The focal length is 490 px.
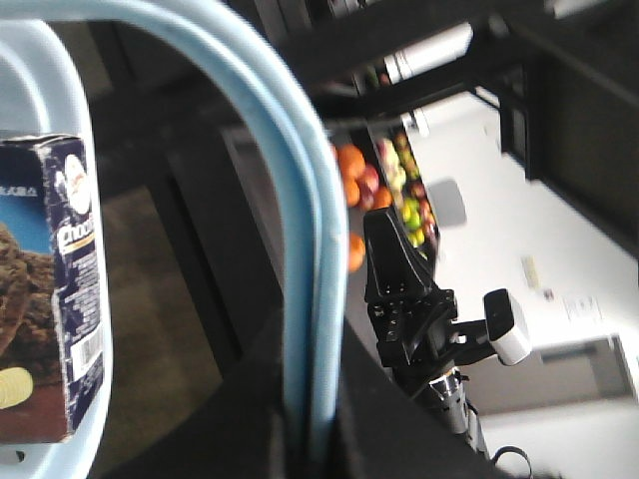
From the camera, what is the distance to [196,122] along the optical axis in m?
0.779

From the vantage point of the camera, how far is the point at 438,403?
405mm

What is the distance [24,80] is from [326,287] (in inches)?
8.01

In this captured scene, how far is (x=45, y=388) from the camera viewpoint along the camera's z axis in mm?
207

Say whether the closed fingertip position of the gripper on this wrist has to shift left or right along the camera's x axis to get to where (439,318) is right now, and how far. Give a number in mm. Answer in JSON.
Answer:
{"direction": "right", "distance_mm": 104}

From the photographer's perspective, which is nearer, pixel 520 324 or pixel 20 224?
pixel 20 224

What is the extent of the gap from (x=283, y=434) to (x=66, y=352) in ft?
0.583

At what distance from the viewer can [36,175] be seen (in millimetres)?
188

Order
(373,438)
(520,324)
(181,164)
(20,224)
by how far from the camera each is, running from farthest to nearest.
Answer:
(181,164) > (520,324) > (20,224) > (373,438)

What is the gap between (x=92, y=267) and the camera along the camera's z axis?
0.743ft

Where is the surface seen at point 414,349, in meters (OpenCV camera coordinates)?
(0.081, 0.100, 0.376)

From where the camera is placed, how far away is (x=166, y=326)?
84.9 cm

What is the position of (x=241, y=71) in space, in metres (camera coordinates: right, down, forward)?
(-0.011, -0.024, 0.079)

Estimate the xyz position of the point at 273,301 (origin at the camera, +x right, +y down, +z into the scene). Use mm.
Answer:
(-58, 138, 808)

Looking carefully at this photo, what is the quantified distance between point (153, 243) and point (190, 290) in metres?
0.116

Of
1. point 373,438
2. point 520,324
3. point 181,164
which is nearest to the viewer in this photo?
point 373,438

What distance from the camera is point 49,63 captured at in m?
0.232

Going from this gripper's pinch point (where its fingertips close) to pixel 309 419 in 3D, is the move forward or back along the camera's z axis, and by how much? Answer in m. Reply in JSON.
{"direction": "back", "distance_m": 0.043}

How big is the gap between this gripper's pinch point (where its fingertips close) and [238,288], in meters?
0.711

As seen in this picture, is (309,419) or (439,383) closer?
(309,419)

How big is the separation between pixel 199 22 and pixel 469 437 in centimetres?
43.6

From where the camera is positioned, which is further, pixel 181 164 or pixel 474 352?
pixel 181 164

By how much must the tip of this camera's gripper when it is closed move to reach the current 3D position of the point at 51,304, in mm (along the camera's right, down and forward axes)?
(-105, 5, 81)

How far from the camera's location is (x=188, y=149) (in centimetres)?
78.8

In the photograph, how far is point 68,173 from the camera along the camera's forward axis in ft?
0.670

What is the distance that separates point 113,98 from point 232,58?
833 millimetres

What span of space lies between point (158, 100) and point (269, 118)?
0.772 meters
